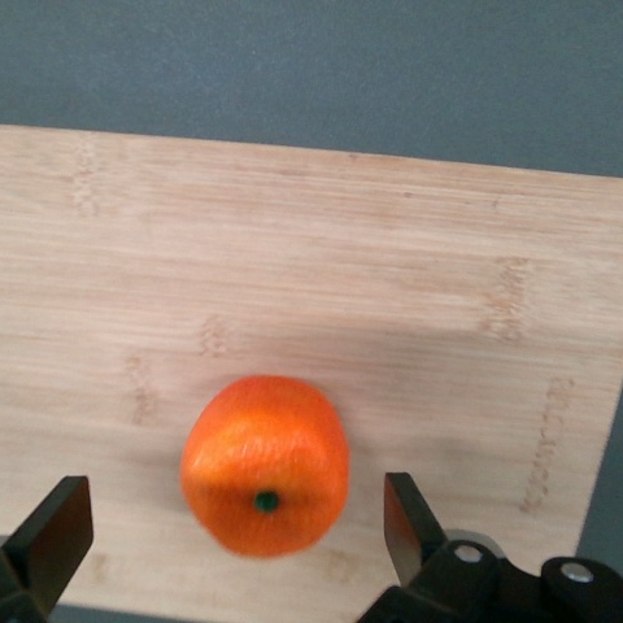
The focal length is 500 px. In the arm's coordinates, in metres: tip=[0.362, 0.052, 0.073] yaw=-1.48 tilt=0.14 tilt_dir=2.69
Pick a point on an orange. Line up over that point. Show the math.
Orange: at (265, 451)
Spot straight below the gripper: (245, 481)
Error right in the image ≈ 0.007 m
Error up in the image ≈ 0.010 m
Image right, in the arm's axes = (cos(yaw), sin(yaw)) = (cos(-1.48), sin(-1.48)) = (0.091, -0.996)
Image up, in the arm's axes = (-sin(yaw), cos(yaw)) = (0.996, 0.091)
Move = error right × image right + error up × image up = 0.007 × (0.091, -0.996) + 0.010 × (0.996, 0.091) = (0.011, -0.006) m
New position = tip + move = (0.362, 0.052) + (0.011, -0.006) = (0.373, 0.046) m
Distance to move = √(0.011² + (-0.006)²) = 0.013 m
Lined up already (within 0.02 m)? 0.013 < 0.02, so yes
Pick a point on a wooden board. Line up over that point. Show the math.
Wooden board: at (92, 279)
Spot straight below the gripper: (245, 481)
Error right in the image ≈ -0.072 m
Error up in the image ≈ 0.066 m
Image right, in the arm's axes = (cos(yaw), sin(yaw)) = (cos(-1.48), sin(-1.48)) = (0.091, -0.996)
Image up, in the arm's axes = (-sin(yaw), cos(yaw)) = (0.996, 0.091)
Move = error right × image right + error up × image up = -0.072 × (0.091, -0.996) + 0.066 × (0.996, 0.091) = (0.059, 0.078) m
New position = tip + move = (0.362, 0.052) + (0.059, 0.078) = (0.421, 0.130) m
Distance to move = √(0.059² + 0.078²) = 0.098 m
Lined up already (within 0.02 m)? 0.098 ≥ 0.02, so no
